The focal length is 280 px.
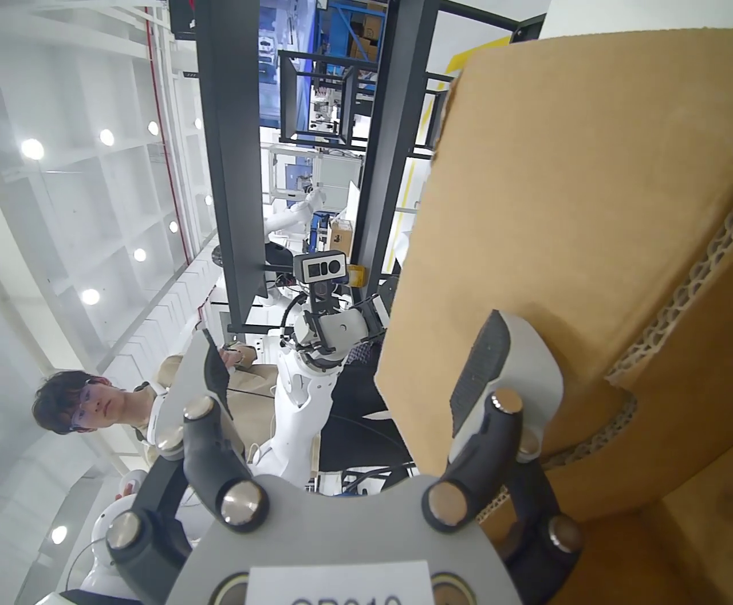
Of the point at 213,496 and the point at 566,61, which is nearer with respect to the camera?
the point at 213,496

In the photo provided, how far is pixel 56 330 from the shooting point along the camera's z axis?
3147mm

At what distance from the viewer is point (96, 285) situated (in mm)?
3846

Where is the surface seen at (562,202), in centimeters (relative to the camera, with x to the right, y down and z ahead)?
(6.9, -3.4, 9.3)

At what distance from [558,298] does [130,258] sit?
574.0 centimetres

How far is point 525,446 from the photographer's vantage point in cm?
7.3

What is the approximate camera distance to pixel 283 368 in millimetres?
445

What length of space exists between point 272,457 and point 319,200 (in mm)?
1263

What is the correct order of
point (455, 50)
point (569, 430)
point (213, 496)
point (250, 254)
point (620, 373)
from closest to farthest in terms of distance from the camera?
1. point (213, 496)
2. point (620, 373)
3. point (569, 430)
4. point (250, 254)
5. point (455, 50)

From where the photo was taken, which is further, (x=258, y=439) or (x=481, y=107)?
(x=258, y=439)

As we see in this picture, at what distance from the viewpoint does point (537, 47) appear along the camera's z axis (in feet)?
0.308

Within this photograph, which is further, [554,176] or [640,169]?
[554,176]

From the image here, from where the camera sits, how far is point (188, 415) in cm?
7.5

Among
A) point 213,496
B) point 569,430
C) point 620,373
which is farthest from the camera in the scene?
point 569,430

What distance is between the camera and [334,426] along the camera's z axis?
2.657ft

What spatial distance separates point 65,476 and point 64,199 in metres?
3.806

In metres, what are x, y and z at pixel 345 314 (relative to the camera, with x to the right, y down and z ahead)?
(-0.020, 0.019, 0.317)

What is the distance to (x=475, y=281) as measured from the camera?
130 millimetres

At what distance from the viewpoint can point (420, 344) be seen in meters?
0.175

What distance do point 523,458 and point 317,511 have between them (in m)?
0.056

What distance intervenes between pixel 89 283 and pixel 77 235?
69.8 centimetres

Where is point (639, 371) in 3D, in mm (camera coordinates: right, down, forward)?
(81, 21, 76)

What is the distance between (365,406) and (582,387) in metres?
0.814
